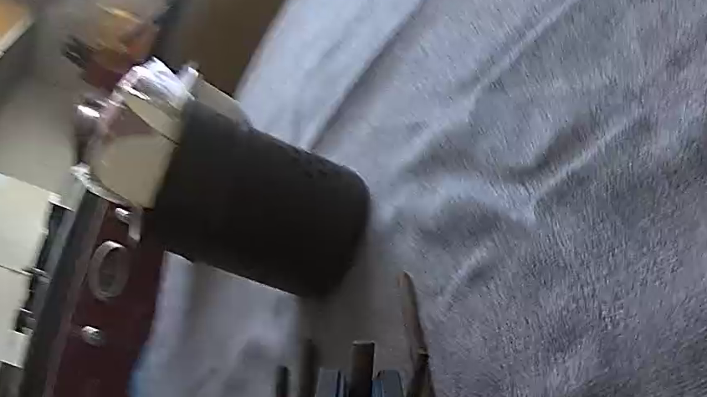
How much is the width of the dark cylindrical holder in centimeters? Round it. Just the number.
7
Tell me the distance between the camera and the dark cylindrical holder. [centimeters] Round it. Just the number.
23
